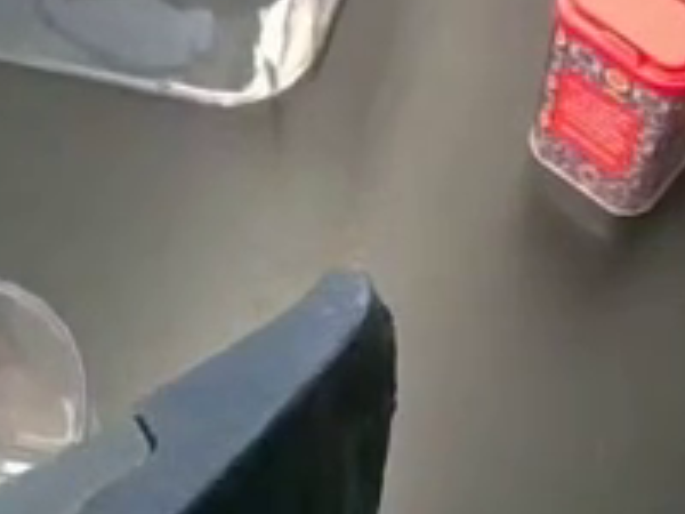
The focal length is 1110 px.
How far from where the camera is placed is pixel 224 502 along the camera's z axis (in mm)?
71

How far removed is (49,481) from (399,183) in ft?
0.963

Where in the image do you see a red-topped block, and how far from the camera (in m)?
[652,39], 0.278 m

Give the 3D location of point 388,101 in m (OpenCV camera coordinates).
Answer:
(0.016, -0.052, 0.374)

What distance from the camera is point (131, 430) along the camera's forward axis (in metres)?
0.078

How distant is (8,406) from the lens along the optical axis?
339 millimetres

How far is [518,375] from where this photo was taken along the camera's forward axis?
33.3cm

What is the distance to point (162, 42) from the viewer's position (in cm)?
37.3

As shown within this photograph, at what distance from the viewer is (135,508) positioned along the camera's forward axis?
67 millimetres

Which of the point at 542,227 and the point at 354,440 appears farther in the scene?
the point at 542,227

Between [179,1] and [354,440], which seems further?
[179,1]

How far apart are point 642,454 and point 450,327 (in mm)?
68

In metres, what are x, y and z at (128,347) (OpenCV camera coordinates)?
(-0.059, 0.025, 0.344)

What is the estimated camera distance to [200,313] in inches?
13.66

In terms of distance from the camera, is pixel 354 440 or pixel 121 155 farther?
pixel 121 155

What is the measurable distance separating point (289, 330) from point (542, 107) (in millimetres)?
256

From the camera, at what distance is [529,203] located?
1.167 feet

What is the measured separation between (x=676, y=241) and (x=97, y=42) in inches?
7.81
